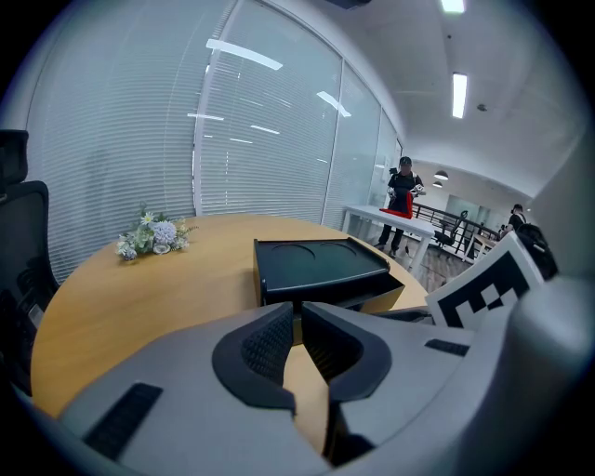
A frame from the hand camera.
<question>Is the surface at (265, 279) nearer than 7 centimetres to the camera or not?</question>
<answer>No.</answer>
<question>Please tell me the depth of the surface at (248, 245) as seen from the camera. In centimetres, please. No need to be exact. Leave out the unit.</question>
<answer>40</answer>
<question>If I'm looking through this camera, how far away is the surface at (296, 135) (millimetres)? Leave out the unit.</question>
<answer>848</answer>
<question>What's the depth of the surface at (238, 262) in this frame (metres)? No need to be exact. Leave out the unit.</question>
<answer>0.31</answer>
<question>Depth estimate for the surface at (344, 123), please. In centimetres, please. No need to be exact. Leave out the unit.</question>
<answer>109</answer>
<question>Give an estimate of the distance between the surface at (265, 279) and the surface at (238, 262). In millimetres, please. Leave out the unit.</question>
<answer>165</answer>
